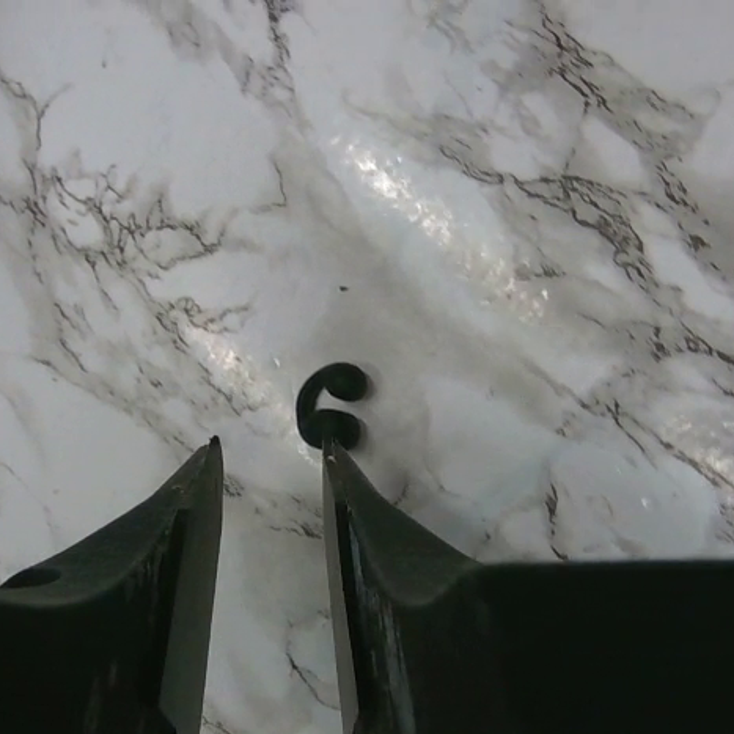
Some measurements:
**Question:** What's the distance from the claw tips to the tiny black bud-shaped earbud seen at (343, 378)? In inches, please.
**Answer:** 1.9 in

